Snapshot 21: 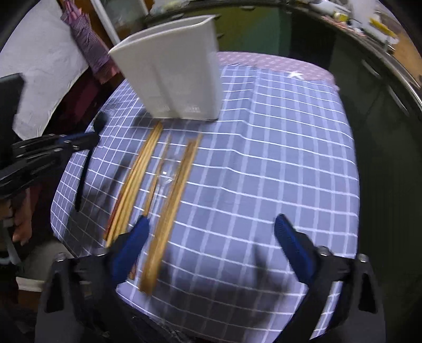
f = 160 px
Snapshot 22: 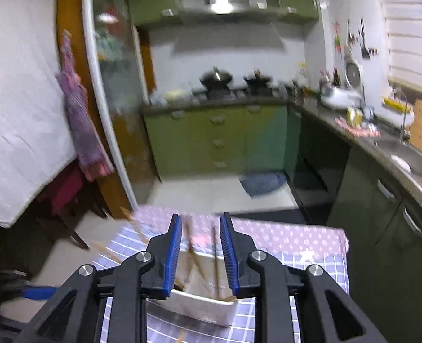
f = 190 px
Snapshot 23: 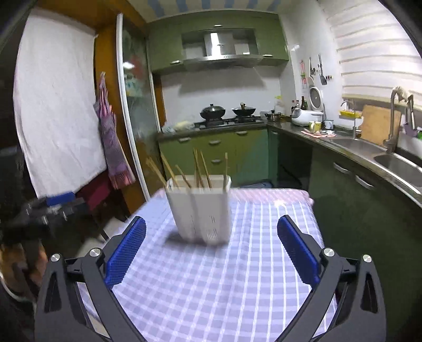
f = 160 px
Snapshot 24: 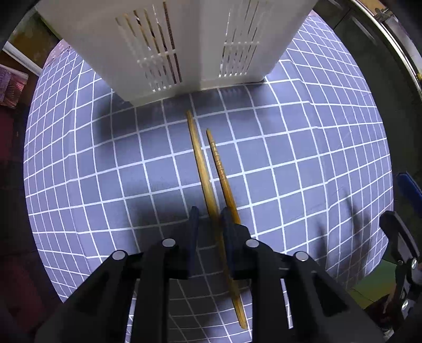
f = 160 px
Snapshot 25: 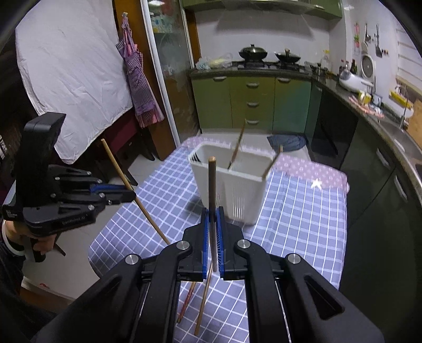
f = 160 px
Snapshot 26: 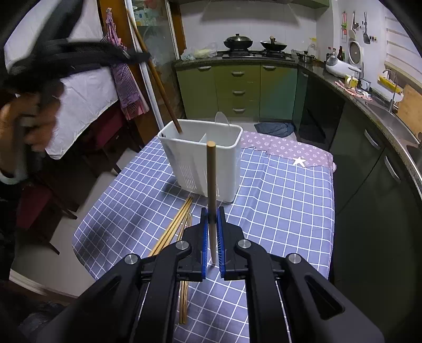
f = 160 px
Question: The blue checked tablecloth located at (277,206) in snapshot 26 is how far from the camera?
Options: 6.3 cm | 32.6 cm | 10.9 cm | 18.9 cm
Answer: 32.6 cm

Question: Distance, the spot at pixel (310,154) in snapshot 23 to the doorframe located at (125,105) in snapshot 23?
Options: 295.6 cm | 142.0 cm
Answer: 142.0 cm

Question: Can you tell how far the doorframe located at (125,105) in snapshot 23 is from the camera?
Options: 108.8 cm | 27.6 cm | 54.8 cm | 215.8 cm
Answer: 108.8 cm

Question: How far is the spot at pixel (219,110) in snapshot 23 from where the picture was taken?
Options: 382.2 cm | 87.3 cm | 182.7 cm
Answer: 182.7 cm

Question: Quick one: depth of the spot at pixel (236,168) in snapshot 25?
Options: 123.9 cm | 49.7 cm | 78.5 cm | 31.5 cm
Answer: 31.5 cm

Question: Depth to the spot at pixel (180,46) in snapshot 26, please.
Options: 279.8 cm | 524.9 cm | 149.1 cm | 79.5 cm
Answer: 149.1 cm

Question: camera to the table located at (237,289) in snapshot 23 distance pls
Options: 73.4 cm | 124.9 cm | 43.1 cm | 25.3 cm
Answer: 25.3 cm

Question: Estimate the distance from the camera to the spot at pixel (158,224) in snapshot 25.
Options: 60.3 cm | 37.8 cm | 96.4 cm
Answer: 37.8 cm

